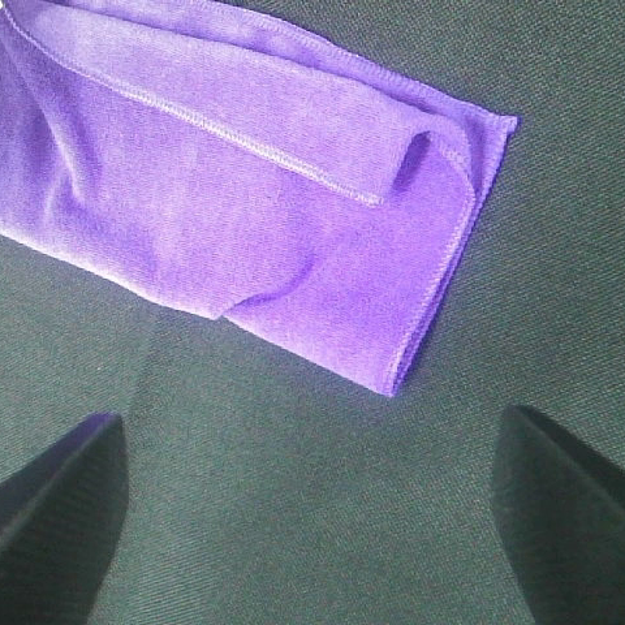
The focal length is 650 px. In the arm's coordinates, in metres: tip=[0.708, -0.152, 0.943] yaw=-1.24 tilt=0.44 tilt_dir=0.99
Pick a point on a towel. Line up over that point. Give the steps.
Towel: at (240, 194)
Where the gripper would land: (422, 369)
Gap right in the image ~ -0.086 m
Gap up in the image ~ 0.081 m
Image right, in the arm's axes = (cos(yaw), sin(yaw)) = (cos(-1.24), sin(-1.24)) = (0.325, -0.946)
Image up, in the arm's axes = (-sin(yaw), cos(yaw)) = (0.946, 0.325)
Move = gap right * image right + gap up * image up = -0.086 * (0.325, -0.946) + 0.081 * (0.946, 0.325) = (0.049, 0.108) m
New position = tip + move = (0.708, -0.152) + (0.049, 0.108) = (0.757, -0.044) m
Length of the move = sqrt(0.049**2 + 0.108**2) = 0.119 m
Already lined up (within 0.02 m)? 0.119 >= 0.02, so no
